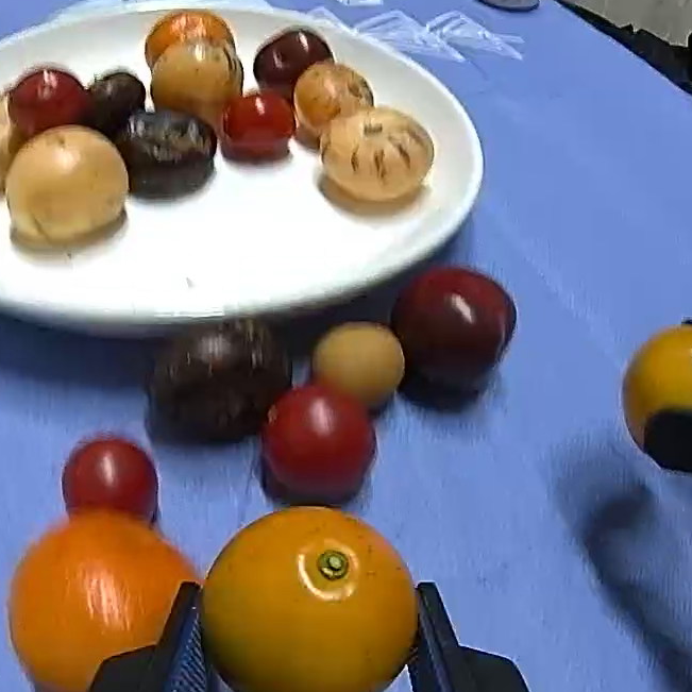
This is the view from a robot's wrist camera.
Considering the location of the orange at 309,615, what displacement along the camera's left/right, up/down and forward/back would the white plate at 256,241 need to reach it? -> right by 2.0 centimetres, down by 10.0 centimetres and back by 14.3 centimetres
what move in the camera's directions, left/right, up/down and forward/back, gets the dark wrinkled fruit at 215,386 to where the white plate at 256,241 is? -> right by 0.5 centimetres, up by 6.0 centimetres and forward by 6.7 centimetres
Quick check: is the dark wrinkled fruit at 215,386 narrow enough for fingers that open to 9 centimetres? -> yes
